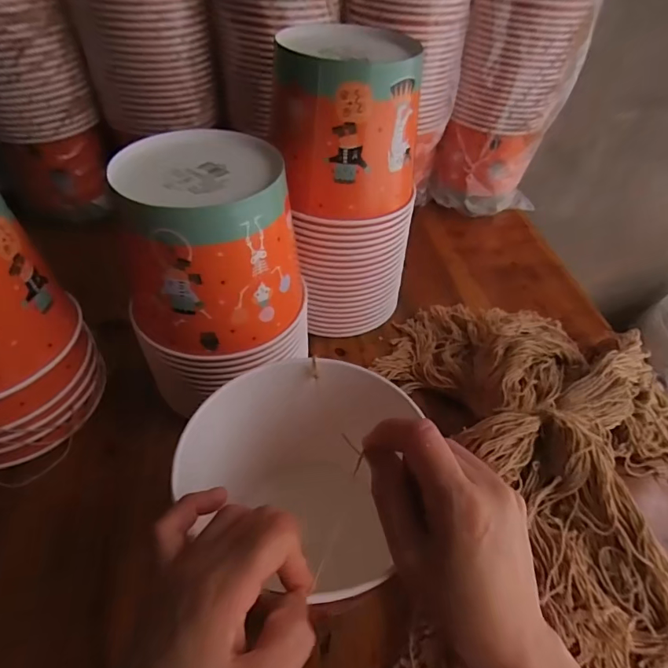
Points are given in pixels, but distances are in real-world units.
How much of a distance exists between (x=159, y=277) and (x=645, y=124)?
945mm

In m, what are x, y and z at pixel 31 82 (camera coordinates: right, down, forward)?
(-0.363, -0.302, 0.553)

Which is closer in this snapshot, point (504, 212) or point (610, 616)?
point (610, 616)

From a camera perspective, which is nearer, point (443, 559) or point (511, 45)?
point (443, 559)

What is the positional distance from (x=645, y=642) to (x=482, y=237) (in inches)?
21.47

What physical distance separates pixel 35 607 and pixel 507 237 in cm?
70.2

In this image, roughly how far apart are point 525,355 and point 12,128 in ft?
2.177

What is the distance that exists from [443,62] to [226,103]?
0.295 m

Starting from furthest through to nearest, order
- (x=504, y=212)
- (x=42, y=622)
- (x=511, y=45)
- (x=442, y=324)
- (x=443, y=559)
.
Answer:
1. (x=504, y=212)
2. (x=511, y=45)
3. (x=442, y=324)
4. (x=42, y=622)
5. (x=443, y=559)

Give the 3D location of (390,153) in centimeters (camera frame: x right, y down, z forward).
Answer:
(5.2, -16.3, 41.8)

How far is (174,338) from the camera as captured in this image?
385 mm

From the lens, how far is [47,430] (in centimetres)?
42.4

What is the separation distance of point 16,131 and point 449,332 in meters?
0.591

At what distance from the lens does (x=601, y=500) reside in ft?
1.153

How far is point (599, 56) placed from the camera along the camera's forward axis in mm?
807

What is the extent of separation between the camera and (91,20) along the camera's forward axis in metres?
0.529

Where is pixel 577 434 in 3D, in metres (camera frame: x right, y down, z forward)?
(0.201, 0.083, 0.381)

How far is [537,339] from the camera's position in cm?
45.7

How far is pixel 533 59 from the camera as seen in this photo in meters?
0.609

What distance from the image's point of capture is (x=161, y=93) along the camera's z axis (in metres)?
0.586

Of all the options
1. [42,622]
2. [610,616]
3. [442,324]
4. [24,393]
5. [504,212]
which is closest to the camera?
[610,616]

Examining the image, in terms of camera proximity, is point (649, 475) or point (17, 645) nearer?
point (17, 645)

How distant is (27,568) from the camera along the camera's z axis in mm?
357
